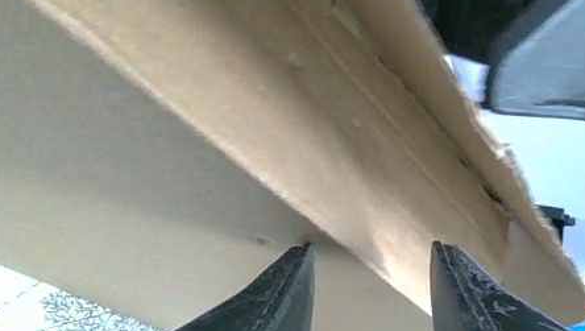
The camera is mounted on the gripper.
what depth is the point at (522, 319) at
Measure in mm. 86 millimetres.
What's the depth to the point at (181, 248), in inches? 7.4 inches.
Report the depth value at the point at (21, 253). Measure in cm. 23.9 centimetres.
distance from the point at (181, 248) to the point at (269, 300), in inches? 3.6 inches.
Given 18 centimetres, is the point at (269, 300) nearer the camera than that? Yes.
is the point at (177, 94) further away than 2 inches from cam Yes.
